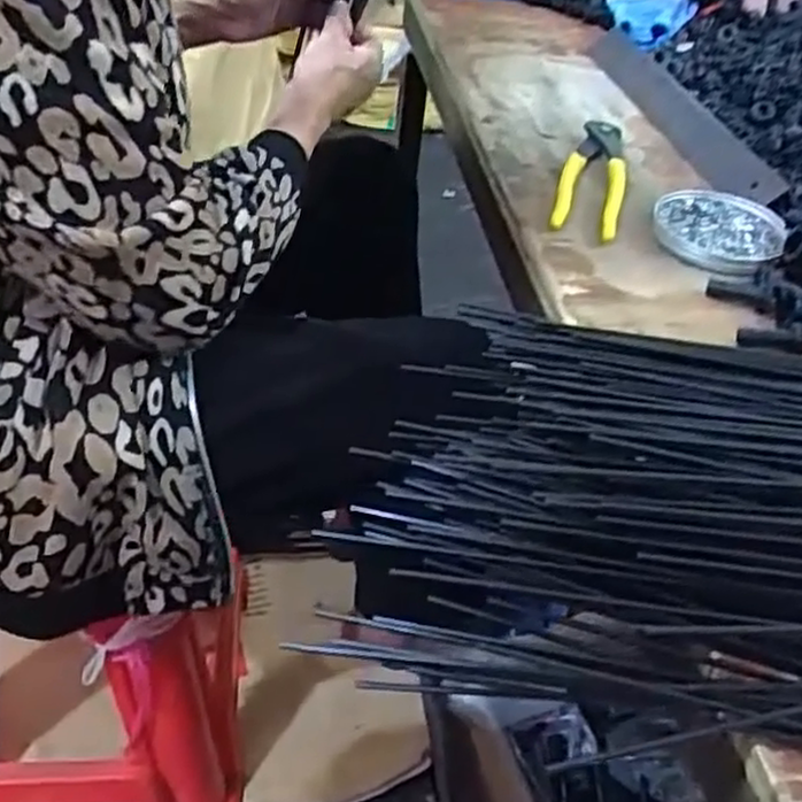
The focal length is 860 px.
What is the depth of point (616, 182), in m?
0.625
